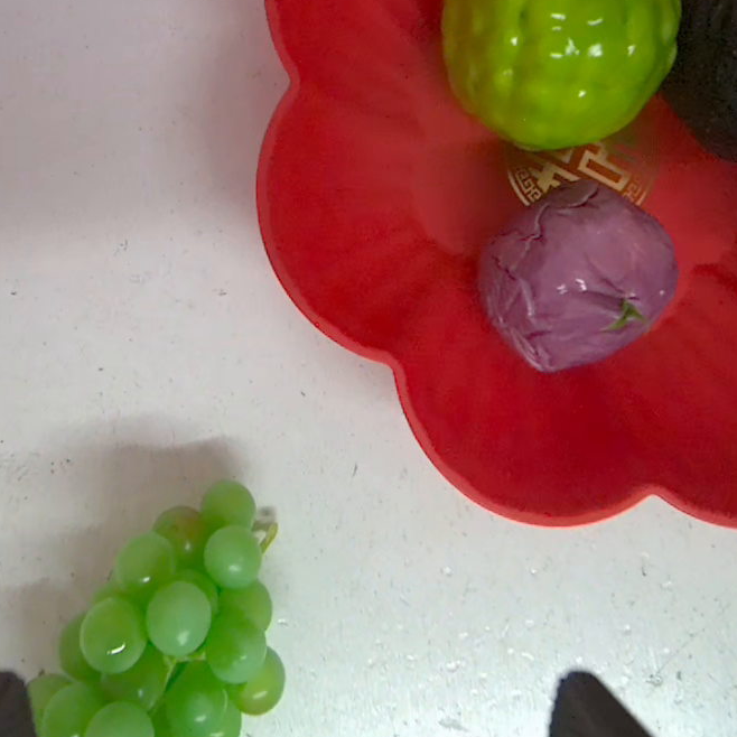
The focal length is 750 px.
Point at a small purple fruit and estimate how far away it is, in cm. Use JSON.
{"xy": [578, 274], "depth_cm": 22.9}
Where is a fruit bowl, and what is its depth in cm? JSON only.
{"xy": [735, 420], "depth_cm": 25.5}
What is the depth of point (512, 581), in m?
0.272
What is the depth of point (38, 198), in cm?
27.6
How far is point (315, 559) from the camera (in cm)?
26.9
